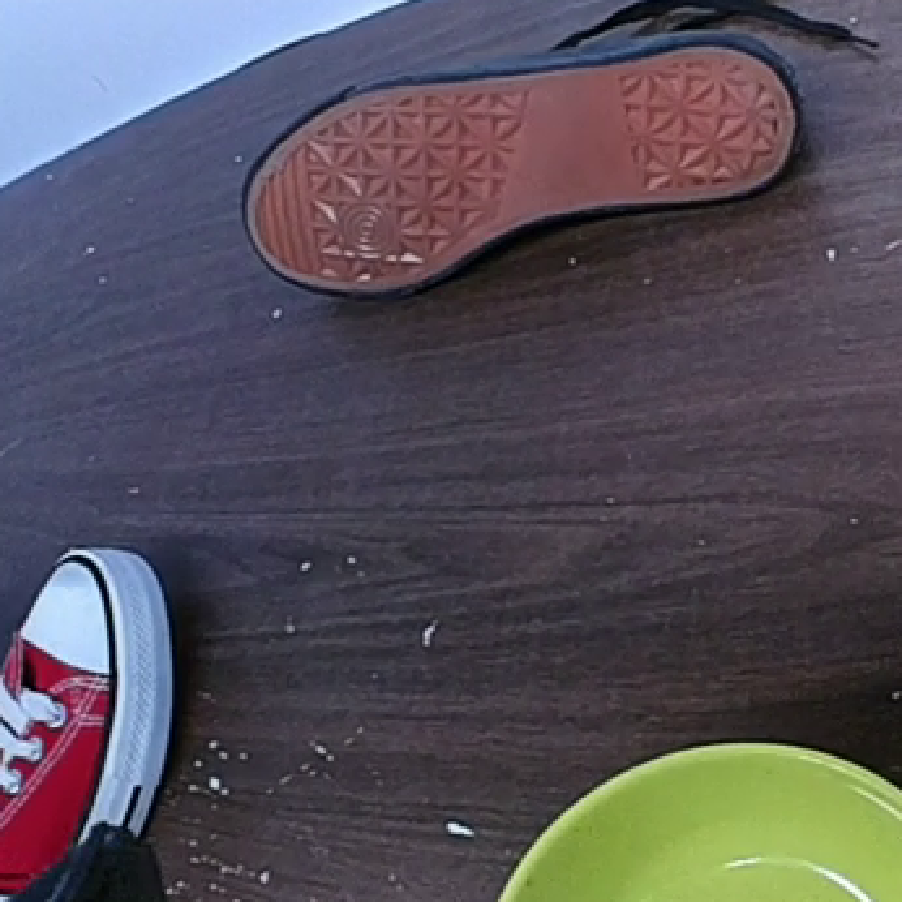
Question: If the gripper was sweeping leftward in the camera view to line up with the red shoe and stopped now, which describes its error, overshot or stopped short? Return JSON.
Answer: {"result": "stopped short"}

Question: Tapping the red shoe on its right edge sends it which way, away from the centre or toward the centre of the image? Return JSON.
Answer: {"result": "away from the centre"}

